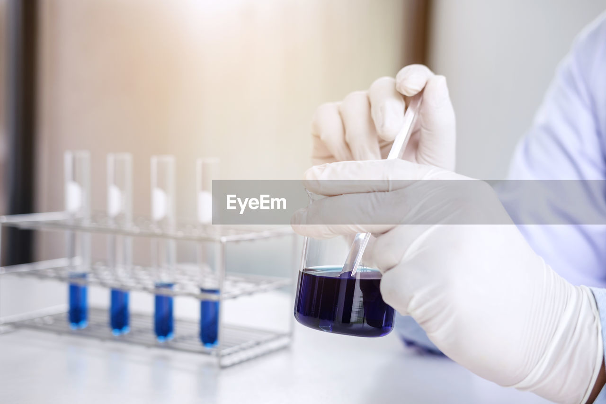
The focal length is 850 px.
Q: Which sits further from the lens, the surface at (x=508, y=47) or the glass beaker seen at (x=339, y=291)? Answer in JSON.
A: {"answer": "surface at (x=508, y=47)"}
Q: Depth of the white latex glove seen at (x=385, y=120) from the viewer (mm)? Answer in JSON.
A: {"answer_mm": 545}
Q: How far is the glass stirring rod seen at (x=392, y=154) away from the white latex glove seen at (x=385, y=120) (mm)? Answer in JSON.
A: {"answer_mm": 50}
